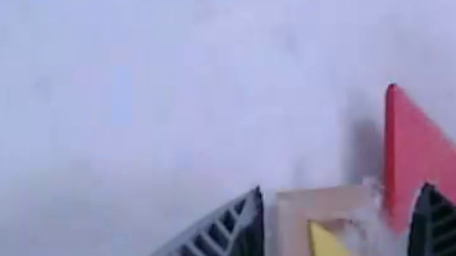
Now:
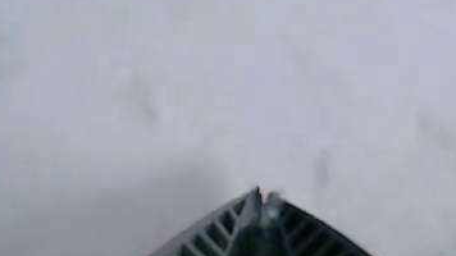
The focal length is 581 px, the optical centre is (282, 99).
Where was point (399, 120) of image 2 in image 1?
[451, 56]
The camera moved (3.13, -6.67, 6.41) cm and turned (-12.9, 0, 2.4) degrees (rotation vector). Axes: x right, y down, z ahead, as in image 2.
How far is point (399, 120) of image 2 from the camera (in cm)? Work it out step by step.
Match in image 1: (451, 56)
Lens distortion: small
With the camera's turn undone = (451, 56) rotated by (12.9, 0, -2.4) degrees = (454, -88)
Shift in y = -88 - 120 = -208 px
Pixels from centre = -88 - 99 = -187 px
Depth = (focal length × move down - pixels from centre × move ahead) / shift = (581 × (-6.67) - (-187) × 6.41) / (-208) = (-3875.27 - (-1198.67)) / (-208) = -2676.6 / (-208) = 12.9 cm
